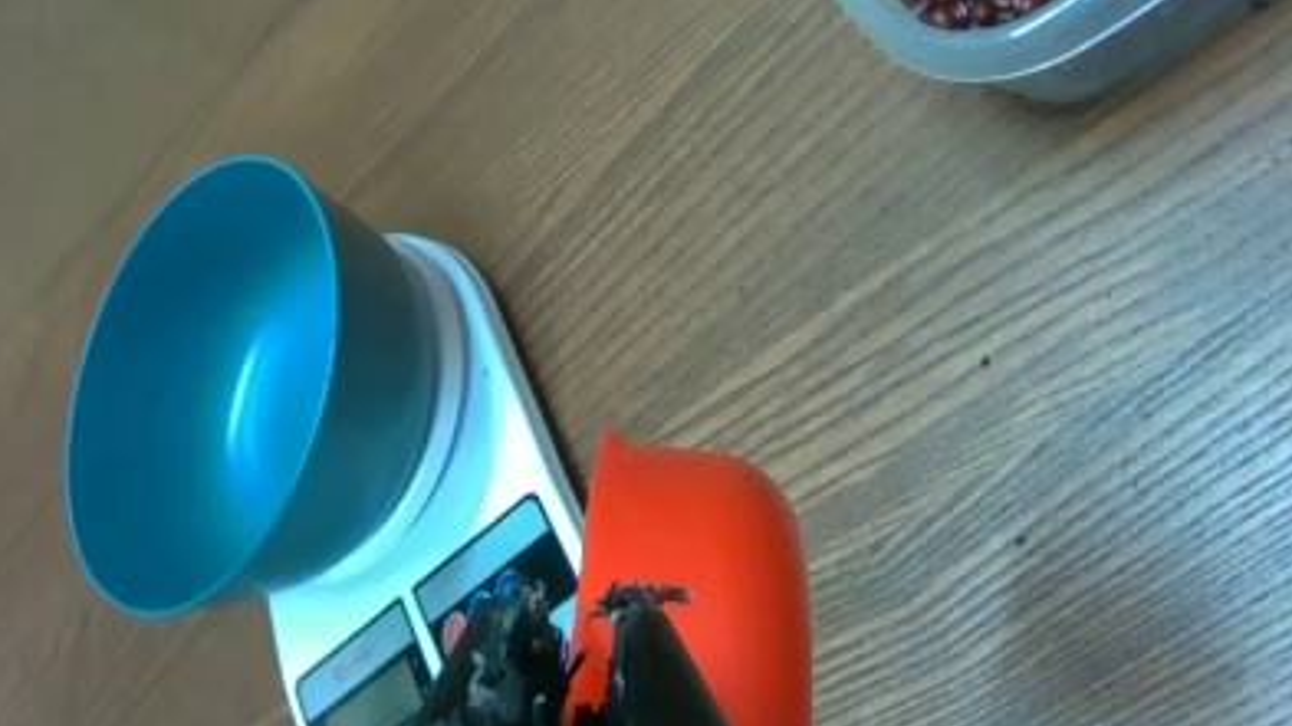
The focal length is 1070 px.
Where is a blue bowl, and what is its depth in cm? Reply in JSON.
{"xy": [258, 369], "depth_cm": 45.9}
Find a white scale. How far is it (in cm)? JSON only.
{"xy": [475, 537], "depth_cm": 38.4}
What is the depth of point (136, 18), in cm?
59.4
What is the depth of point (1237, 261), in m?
0.28
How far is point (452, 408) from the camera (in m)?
0.39
